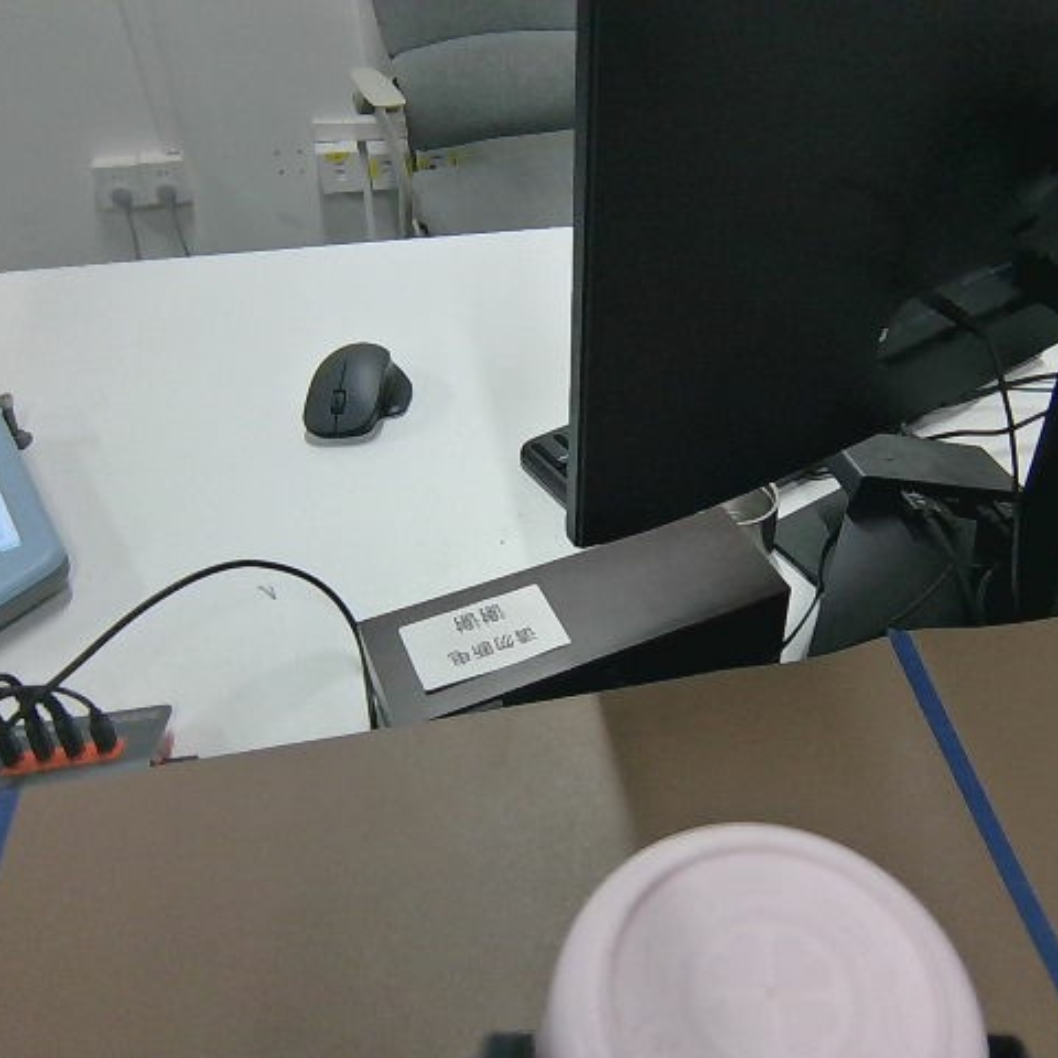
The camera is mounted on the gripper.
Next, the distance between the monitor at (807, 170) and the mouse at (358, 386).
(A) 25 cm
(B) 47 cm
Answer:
(B) 47 cm
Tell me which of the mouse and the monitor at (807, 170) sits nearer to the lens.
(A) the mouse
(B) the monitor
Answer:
(B) the monitor
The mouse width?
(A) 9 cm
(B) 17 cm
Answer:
(A) 9 cm
